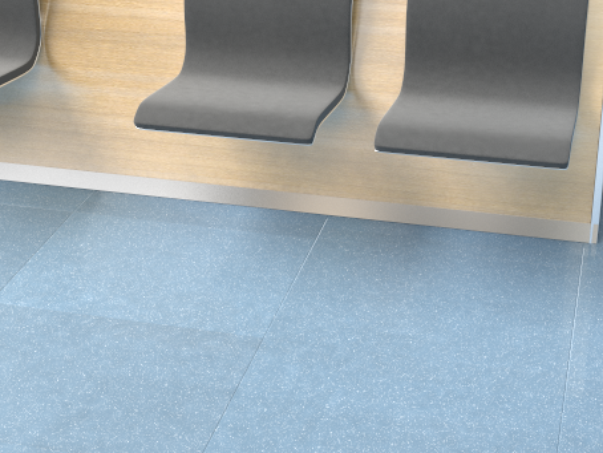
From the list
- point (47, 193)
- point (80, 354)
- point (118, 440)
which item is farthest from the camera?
point (47, 193)

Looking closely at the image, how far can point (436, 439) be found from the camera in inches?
101

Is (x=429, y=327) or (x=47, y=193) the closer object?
(x=429, y=327)

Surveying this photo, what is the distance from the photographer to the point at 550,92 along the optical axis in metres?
3.18

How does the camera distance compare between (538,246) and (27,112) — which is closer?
(538,246)

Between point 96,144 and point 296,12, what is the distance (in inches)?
30.1

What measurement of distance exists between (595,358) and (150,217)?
137 centimetres

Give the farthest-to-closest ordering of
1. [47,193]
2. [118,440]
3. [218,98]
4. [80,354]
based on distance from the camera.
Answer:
[47,193], [218,98], [80,354], [118,440]

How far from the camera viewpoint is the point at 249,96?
3.23 meters

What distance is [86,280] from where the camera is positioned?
3.18m

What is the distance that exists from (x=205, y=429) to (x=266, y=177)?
104cm

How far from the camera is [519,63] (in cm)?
319

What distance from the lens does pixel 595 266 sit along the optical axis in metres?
3.15

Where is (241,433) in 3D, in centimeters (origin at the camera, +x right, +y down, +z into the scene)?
(-13, 45, 261)

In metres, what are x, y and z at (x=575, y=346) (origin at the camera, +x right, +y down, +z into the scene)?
(0.67, 0.29, 2.84)

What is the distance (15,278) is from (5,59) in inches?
29.1

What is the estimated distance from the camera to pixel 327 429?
8.56 ft

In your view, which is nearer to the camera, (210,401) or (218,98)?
(210,401)

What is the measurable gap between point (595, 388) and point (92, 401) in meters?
1.15

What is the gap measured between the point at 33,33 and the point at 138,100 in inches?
14.7

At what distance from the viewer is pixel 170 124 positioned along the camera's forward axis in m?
3.11

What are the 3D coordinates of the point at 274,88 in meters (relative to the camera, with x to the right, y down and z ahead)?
(-0.08, -0.39, 3.30)

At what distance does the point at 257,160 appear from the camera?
11.4ft
